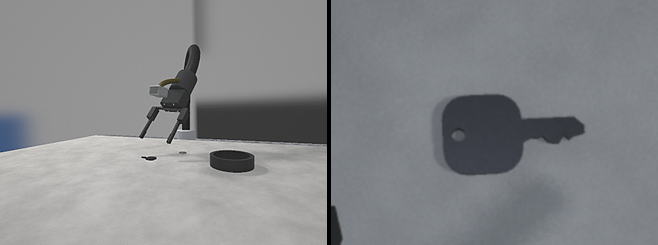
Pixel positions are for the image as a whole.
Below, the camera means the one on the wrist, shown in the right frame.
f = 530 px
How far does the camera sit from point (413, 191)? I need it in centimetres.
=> 16 centimetres
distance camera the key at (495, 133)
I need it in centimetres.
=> 16 centimetres
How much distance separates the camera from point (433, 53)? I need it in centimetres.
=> 17 centimetres
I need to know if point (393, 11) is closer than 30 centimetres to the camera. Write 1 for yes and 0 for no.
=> 1
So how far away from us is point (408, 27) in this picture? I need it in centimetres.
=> 17 centimetres
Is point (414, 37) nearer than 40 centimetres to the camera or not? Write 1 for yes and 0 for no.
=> 1
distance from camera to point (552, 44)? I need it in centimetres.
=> 17 centimetres
